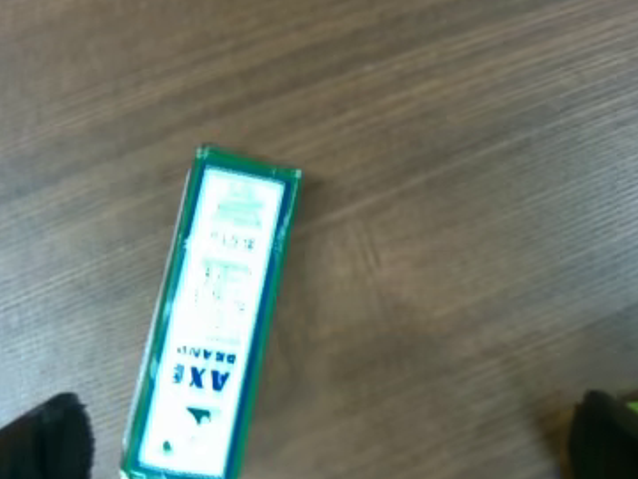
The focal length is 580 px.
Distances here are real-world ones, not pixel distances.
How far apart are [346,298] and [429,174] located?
52 millimetres

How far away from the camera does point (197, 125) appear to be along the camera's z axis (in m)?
0.194

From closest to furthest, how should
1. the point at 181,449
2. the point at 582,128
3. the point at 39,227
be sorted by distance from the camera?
the point at 181,449 → the point at 39,227 → the point at 582,128

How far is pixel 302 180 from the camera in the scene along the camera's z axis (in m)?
0.196

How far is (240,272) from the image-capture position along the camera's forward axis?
0.170 meters

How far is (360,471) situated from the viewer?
18.9cm

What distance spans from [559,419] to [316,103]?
0.452ft

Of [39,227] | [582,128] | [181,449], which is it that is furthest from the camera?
[582,128]

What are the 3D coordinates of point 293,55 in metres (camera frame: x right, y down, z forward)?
(-0.009, -0.064, 0.200)

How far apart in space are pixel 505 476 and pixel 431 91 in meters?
0.135

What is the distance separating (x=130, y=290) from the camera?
187mm

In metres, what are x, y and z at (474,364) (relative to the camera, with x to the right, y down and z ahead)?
(0.053, 0.043, 0.196)

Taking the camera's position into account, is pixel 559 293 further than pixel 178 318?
Yes

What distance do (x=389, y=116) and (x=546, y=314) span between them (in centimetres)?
8.9

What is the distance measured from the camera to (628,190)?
0.683 ft

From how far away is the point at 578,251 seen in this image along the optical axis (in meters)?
0.204

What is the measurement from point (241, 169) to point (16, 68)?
8.6 cm

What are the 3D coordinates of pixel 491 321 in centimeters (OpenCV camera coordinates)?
(6.0, 2.8, 19.9)

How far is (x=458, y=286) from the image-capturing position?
0.198 metres

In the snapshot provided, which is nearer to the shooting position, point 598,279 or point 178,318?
point 178,318

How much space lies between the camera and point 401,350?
0.638 ft

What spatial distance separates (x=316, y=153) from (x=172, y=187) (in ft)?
0.162
